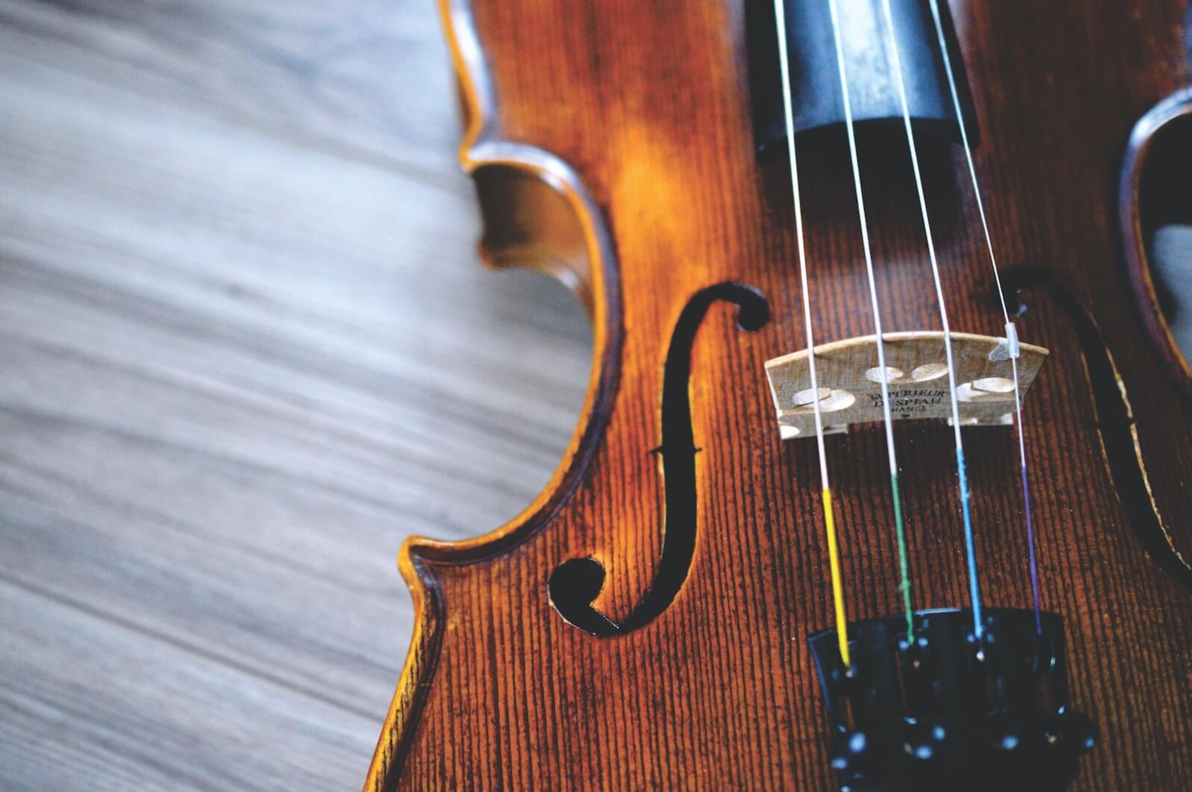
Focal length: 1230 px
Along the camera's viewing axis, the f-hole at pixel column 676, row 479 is 8 inches out.
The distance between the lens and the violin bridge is 7 inches.
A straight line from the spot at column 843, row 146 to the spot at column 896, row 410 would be 2 inches long.
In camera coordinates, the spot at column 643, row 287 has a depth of 8 inches.
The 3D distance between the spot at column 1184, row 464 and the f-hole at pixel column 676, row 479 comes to 3 inches.
